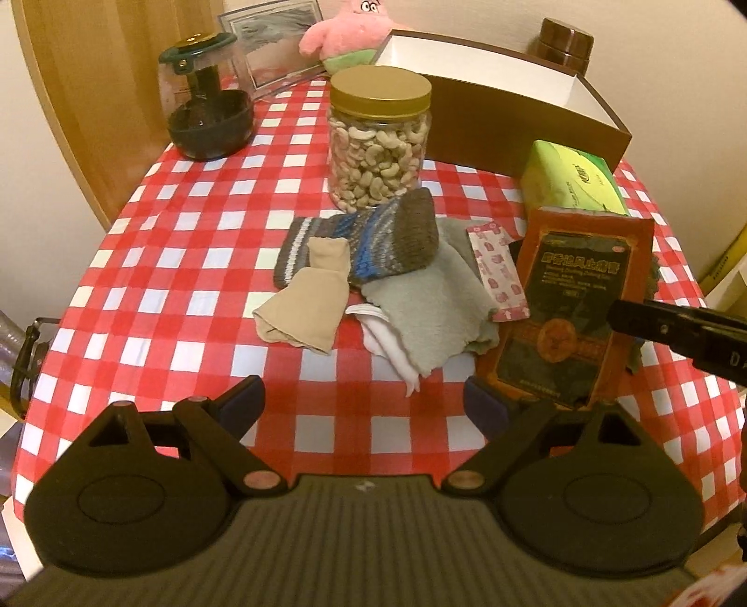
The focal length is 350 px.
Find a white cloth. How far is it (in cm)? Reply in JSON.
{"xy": [382, 340], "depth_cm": 25.4}
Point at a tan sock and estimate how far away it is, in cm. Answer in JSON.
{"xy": [304, 314], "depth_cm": 26.3}
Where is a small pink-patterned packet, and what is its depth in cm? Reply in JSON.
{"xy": [489, 239], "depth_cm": 27.1}
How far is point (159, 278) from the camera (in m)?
0.308
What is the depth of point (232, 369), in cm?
25.8
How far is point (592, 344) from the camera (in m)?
0.200
